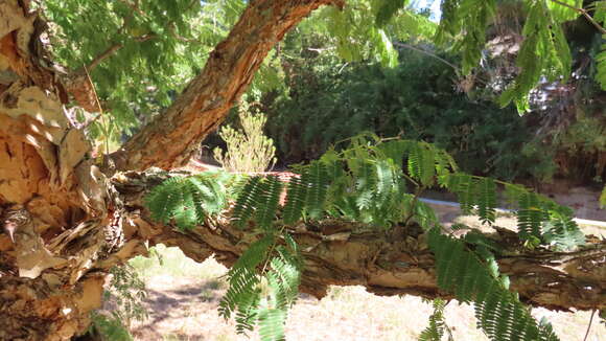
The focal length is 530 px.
(1) Check whether the distance from the camera to the thin branch at (x=426, y=53) is below 950 millimeters. Write 1 for yes and 0 for no.
Solution: 0
(2) Depth comparison between the twig at (x=100, y=114) and the green leaflet at (x=187, y=199): which is farther? Reply in plain English.
Solution: It's the twig.
(3) From the camera, how far is the point at (x=595, y=292)? I need it in millimeters. Reply in plain English.
Solution: Maybe 678 millimeters.
(4) Which one is closer up, the point at (x=222, y=103) or the point at (x=65, y=219)? Reply in plain English.
Solution: Closer: the point at (x=65, y=219)
(5) How far back from the lens is the point at (x=260, y=2)? I need it in millimeters. Reply in plain English.
Solution: Roughly 904 millimeters.
(6) Roughly how far is the twig at (x=100, y=114) from the thin branch at (x=426, y=53) in the actual scene? I need it in millimeters. Reply in plain English.
Solution: I'd say 1692 millimeters.
